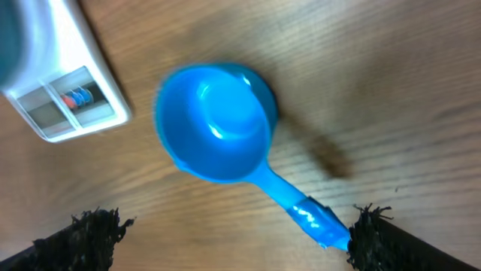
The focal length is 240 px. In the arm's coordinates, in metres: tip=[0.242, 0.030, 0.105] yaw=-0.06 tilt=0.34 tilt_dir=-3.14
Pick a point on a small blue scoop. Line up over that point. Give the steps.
Small blue scoop: at (216, 108)
Spot straight below the gripper: (289, 115)
Offset right in the image ≈ -0.056 m
Offset up in the image ≈ 0.005 m
Image right, in the arm's axes = (cos(yaw), sin(yaw)) = (cos(-0.06), sin(-0.06)) = (0.998, -0.060)
Image up, in the arm's axes = (-sin(yaw), cos(yaw)) = (0.060, 0.998)
Move = offset right × image right + offset up × image up = -0.056 × (0.998, -0.060) + 0.005 × (0.060, 0.998) = (-0.056, 0.008) m
Goal = tip + move = (0.242, 0.030) + (-0.056, 0.008) = (0.186, 0.038) m
Length of the move = √((-0.056)² + 0.008²) = 0.057 m
Lined up already (within 0.02 m)? 0.057 ≥ 0.02, so no
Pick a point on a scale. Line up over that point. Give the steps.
Scale: at (61, 90)
Spot straight below the gripper: (289, 115)
Offset right in the image ≈ -0.236 m
Offset up in the image ≈ 0.003 m
Image right, in the arm's axes = (cos(yaw), sin(yaw)) = (cos(-0.06), sin(-0.06)) = (0.998, -0.060)
Image up, in the arm's axes = (-sin(yaw), cos(yaw)) = (0.060, 0.998)
Move = offset right × image right + offset up × image up = -0.236 × (0.998, -0.060) + 0.003 × (0.060, 0.998) = (-0.235, 0.017) m
Goal = tip + move = (0.242, 0.030) + (-0.235, 0.017) = (0.007, 0.047) m
Length of the move = √((-0.235)² + 0.017²) = 0.236 m
Lined up already (within 0.02 m)? 0.236 ≥ 0.02, so no
